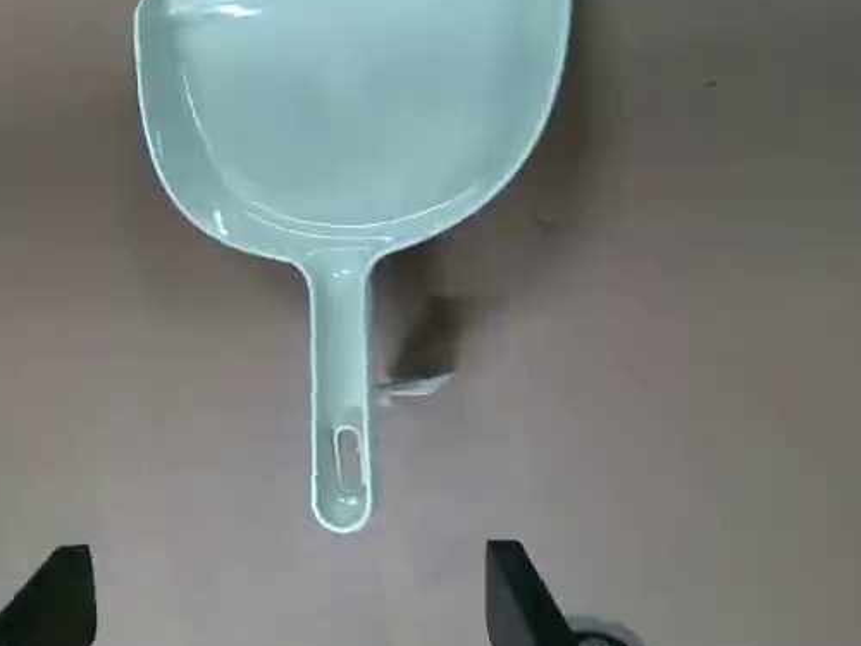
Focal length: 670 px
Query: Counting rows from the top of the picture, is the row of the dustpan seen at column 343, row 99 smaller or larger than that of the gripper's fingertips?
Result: smaller
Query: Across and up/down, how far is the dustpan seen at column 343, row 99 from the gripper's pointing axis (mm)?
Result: 13 mm right, 147 mm up
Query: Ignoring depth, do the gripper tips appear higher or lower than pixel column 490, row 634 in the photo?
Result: higher
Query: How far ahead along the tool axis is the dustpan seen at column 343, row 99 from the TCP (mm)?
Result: ~229 mm
